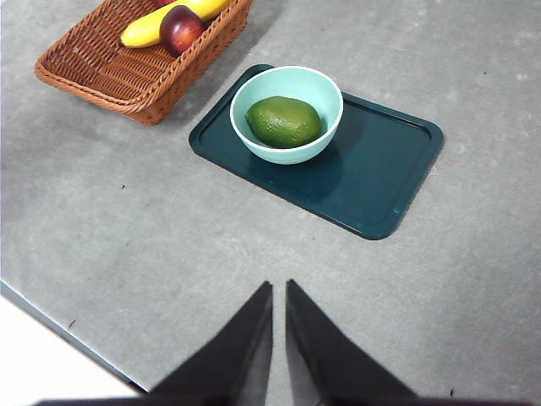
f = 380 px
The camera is thirty-six centimetres above the table.
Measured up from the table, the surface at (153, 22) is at four centimetres.
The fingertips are twenty-four centimetres off the table.
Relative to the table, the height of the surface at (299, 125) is five centimetres.
